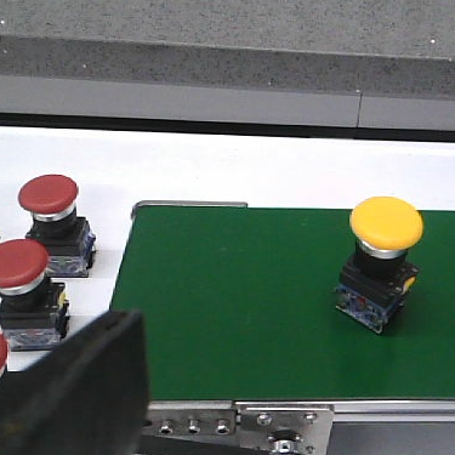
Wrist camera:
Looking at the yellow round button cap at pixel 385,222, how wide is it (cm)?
4
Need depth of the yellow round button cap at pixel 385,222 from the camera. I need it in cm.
30
